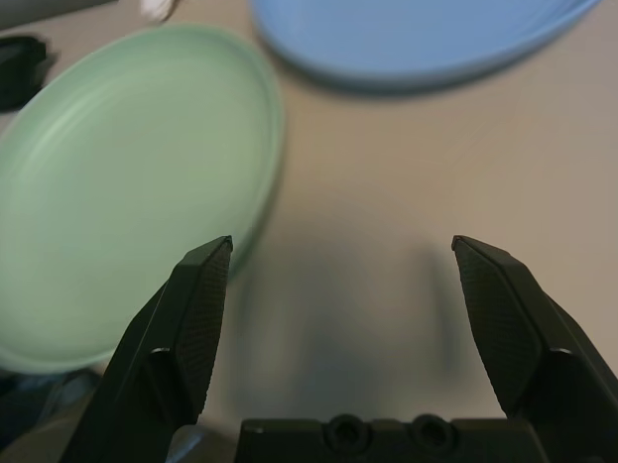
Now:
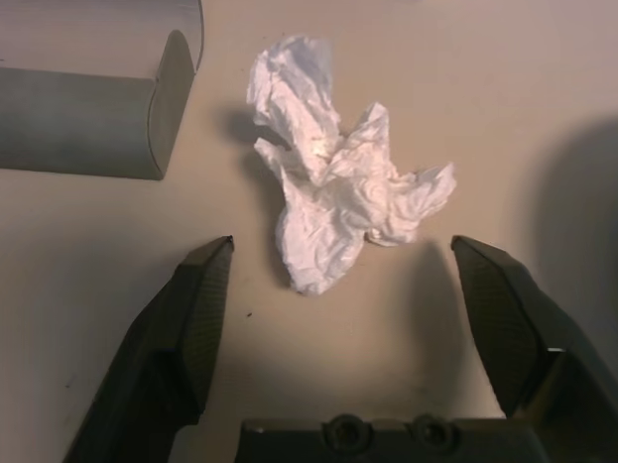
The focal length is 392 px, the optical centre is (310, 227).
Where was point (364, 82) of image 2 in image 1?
out of view
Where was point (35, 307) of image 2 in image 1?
[76, 54]
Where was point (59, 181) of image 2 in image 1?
[86, 13]
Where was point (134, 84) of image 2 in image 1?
out of view
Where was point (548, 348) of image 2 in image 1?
on the gripper
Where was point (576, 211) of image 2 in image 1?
out of view
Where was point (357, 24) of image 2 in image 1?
out of view
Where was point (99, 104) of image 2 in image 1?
out of view
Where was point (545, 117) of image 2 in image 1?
out of view
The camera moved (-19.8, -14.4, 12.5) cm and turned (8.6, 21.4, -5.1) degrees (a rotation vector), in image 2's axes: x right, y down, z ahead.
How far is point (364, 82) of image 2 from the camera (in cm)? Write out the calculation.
In image 1: out of view, so can't triangulate
Depth by eye ≈ 17.9 cm
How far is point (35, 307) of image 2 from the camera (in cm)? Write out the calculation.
In image 1: (76, 54)
Lens distortion: small
Corrected for the turn = (76, 54) rotated by (-8.6, -21.4, 5.1) degrees = (-141, 39)
Shift in y = 39 − 307 = -268 px
Pixels from centre = 39 − 227 = -188 px
Depth = (focal length × move down − pixels from centre × move ahead) ÷ shift = (392 × (-14.4) − (-188) × 12.5) ÷ (-268) = (-5644.8 − (-2350)) ÷ (-268) = -3294.8 ÷ (-268) = 12.3 cm
